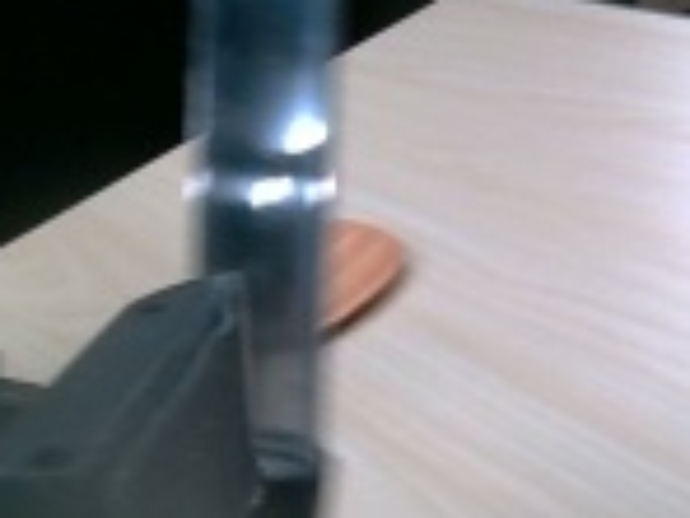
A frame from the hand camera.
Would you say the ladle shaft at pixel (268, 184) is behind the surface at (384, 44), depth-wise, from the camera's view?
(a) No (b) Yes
(a) No
